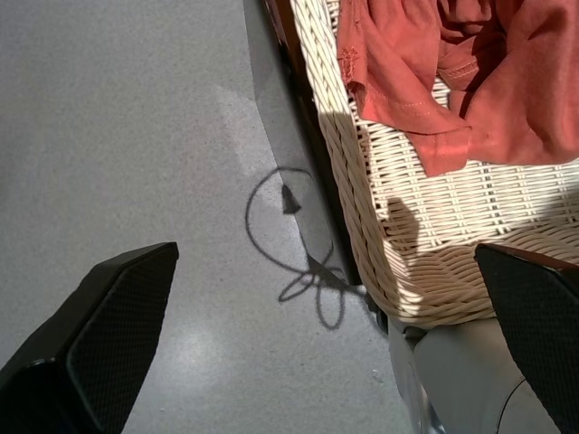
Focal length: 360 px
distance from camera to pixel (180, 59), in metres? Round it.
0.61 meters
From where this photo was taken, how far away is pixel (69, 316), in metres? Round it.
0.07 meters
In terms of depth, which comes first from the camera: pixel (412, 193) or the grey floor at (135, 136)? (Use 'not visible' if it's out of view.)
Pixel (412, 193)
